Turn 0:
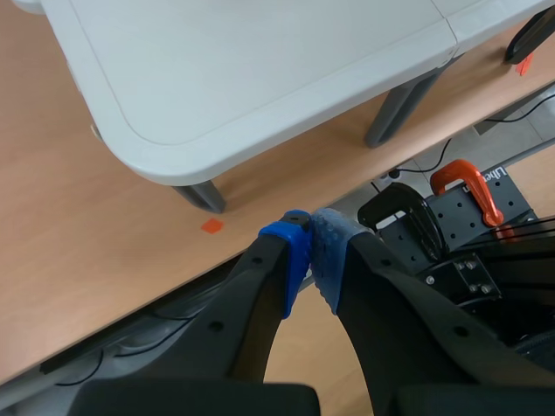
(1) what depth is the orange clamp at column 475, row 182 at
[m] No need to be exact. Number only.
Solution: 0.43
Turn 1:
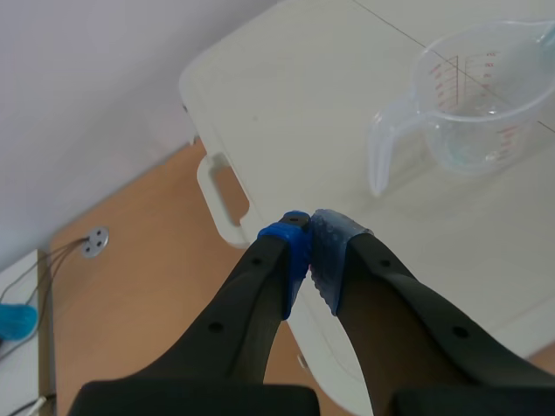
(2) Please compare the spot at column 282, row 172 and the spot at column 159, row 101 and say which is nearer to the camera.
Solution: spot at column 282, row 172
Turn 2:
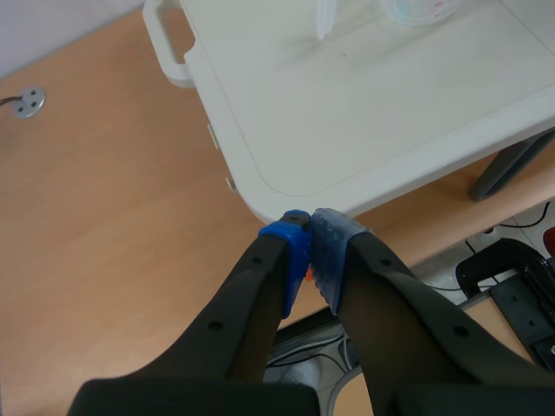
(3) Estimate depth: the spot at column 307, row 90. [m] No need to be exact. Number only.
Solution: 0.30
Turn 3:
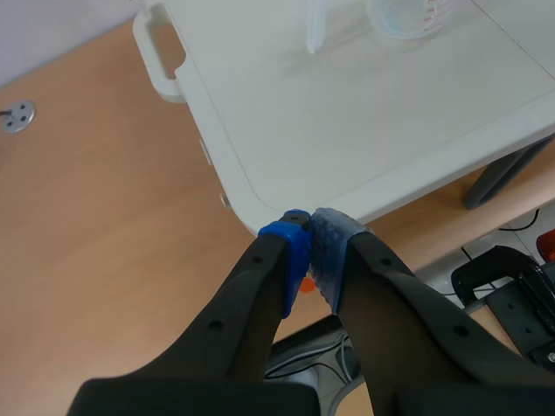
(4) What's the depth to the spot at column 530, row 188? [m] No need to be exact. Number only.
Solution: 0.45
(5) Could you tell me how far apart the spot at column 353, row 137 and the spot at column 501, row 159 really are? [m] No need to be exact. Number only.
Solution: 0.17
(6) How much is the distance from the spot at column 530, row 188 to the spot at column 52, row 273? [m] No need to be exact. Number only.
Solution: 0.72
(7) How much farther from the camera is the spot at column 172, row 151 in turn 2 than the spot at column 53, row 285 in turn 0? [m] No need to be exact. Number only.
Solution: 0.14
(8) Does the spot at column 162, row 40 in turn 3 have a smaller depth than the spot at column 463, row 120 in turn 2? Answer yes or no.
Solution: No.
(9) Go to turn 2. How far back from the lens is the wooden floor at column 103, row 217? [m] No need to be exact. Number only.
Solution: 0.57
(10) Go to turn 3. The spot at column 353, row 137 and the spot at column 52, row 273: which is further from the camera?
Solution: spot at column 52, row 273
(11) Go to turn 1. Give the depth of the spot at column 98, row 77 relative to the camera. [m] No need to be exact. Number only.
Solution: 0.62
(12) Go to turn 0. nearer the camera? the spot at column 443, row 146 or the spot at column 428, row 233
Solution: spot at column 428, row 233
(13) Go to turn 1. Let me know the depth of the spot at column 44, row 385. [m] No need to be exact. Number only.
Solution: 0.60
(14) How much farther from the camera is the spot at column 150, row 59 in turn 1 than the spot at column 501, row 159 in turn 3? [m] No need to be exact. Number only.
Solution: 0.31
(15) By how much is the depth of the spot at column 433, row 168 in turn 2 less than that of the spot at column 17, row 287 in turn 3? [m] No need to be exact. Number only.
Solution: 0.29
